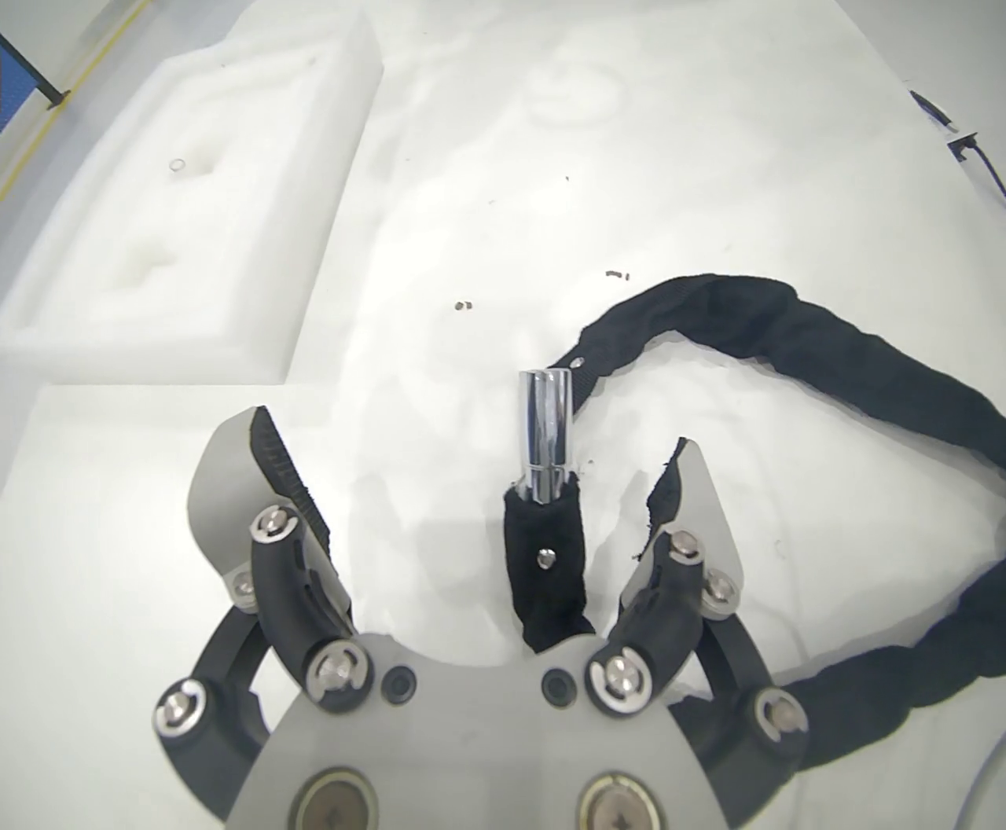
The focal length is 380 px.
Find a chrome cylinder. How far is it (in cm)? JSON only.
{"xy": [546, 390], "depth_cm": 13.2}
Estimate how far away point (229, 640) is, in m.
0.075
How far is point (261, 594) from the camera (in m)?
0.071
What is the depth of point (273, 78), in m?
0.270
